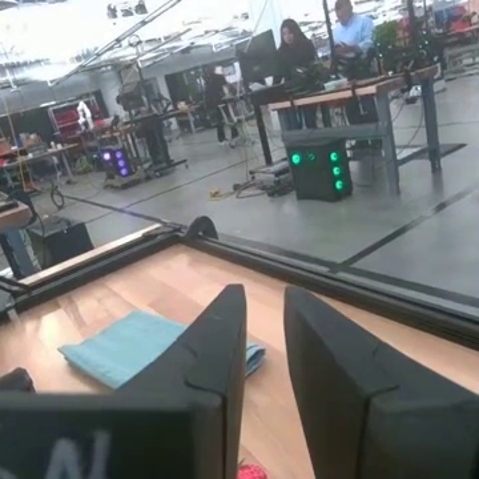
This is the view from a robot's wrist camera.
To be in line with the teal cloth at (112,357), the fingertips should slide 13.6 centimeters left.
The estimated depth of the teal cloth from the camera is 46.8 centimeters.
